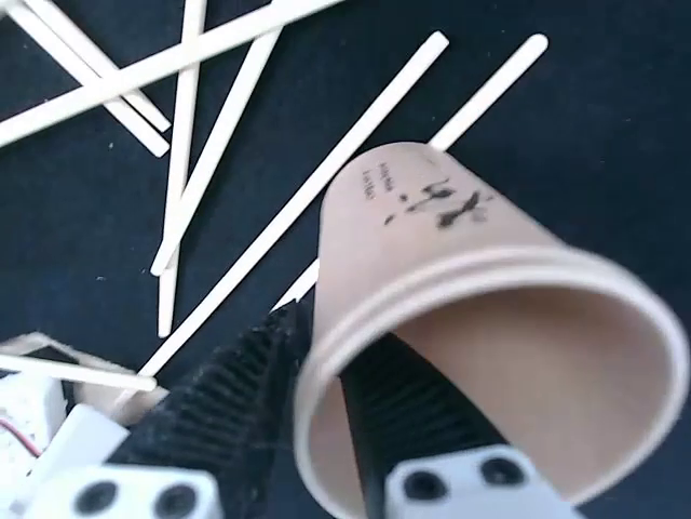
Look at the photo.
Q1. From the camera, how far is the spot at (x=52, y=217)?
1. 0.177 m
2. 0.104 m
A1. 1. 0.177 m

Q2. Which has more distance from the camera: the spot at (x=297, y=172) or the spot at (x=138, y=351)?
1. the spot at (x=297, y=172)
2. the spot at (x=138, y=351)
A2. 2. the spot at (x=138, y=351)

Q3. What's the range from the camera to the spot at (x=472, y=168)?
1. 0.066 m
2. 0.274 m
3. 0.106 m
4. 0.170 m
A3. 4. 0.170 m

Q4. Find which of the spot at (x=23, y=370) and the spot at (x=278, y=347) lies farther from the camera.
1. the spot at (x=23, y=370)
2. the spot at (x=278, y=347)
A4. 1. the spot at (x=23, y=370)

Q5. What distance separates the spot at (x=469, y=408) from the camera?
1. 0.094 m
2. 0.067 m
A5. 1. 0.094 m

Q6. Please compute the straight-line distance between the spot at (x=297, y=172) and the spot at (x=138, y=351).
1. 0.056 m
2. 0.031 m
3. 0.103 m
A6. 3. 0.103 m

